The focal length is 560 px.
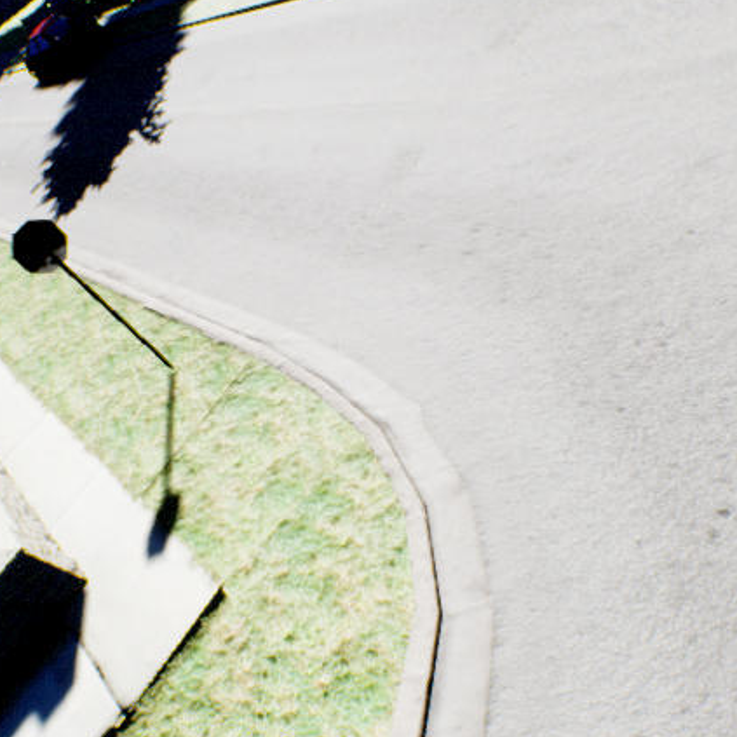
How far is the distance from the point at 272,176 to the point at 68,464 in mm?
5168

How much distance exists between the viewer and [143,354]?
22.8 ft

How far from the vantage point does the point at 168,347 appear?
6.81 meters

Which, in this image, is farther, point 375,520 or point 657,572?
point 375,520

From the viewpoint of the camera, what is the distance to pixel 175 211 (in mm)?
9269

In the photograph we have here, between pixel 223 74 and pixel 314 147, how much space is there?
575 centimetres

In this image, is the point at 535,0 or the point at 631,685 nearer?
the point at 631,685

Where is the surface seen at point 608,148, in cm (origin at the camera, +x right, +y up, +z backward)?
(238, 223, -595)

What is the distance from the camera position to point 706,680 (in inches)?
129

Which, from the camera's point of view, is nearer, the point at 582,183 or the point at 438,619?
the point at 438,619

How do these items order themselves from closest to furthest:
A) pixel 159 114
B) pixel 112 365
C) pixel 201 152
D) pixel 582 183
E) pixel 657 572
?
1. pixel 657 572
2. pixel 582 183
3. pixel 112 365
4. pixel 201 152
5. pixel 159 114

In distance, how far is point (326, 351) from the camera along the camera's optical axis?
19.1 ft

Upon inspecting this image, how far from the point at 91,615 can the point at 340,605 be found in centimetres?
249

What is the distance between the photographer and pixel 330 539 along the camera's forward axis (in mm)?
4446

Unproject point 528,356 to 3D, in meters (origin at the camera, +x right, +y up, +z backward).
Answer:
(1.29, 0.11, -4.86)

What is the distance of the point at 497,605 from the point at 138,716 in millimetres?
2842

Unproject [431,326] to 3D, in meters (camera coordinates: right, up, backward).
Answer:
(0.56, 0.41, -5.46)

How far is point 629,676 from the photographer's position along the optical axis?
134 inches

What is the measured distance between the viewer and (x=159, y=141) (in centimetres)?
1160

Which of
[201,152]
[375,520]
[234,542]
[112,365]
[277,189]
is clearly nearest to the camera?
[375,520]

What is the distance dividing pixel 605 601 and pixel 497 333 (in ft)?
7.50

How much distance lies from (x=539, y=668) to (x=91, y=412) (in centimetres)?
560

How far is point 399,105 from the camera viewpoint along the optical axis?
27.0ft
